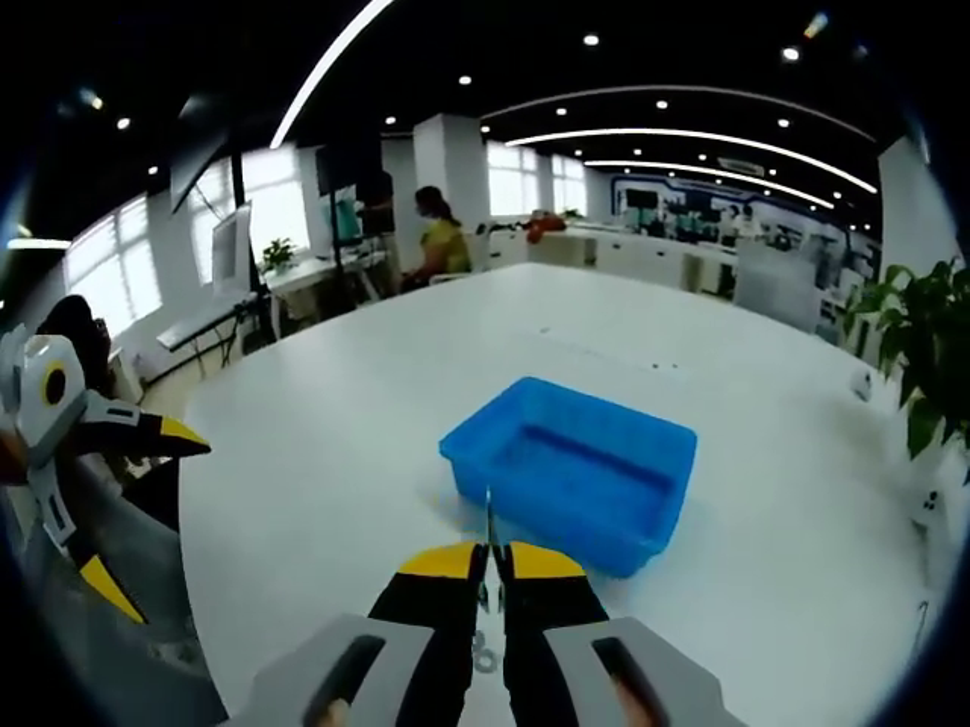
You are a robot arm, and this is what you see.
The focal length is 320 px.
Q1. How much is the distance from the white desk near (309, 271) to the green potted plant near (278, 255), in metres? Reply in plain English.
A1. Looks like 1.041 m.

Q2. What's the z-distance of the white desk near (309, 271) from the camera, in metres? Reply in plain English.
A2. Roughly 1.812 m.

